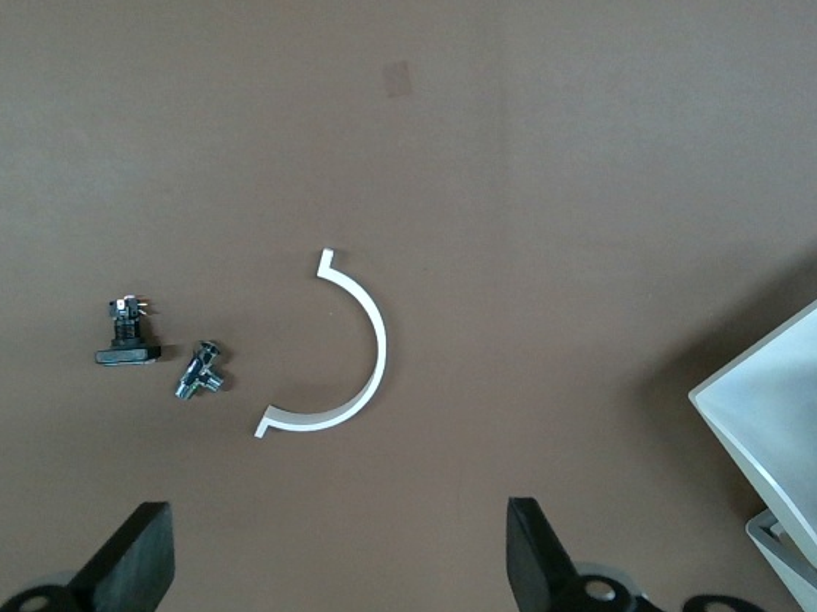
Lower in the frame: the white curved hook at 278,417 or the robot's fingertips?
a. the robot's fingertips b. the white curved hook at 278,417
a.
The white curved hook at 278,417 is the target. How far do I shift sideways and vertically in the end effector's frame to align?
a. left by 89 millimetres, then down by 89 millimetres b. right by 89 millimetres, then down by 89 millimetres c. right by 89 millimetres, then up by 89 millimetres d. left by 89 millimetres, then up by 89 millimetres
a.
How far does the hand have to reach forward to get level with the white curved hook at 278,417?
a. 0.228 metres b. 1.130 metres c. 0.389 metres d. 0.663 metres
c.
